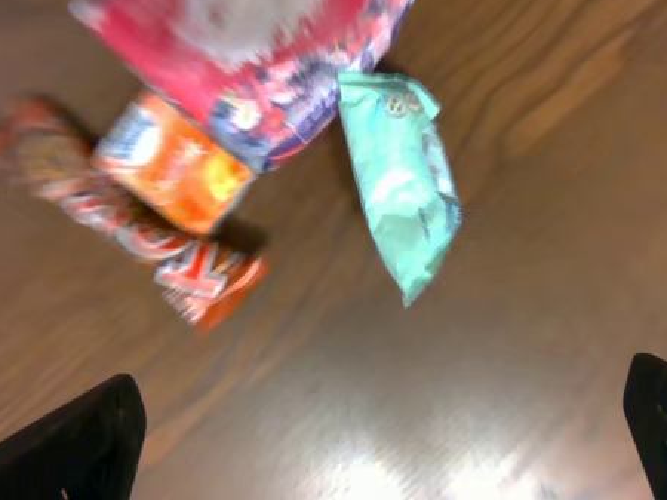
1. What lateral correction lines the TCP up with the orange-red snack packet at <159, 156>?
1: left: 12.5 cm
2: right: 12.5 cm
1
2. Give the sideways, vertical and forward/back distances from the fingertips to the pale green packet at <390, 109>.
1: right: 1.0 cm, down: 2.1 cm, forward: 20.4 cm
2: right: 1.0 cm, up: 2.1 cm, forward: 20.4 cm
2
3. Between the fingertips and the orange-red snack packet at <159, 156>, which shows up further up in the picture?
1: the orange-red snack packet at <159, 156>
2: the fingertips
1
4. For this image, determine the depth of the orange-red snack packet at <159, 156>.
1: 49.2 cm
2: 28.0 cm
2
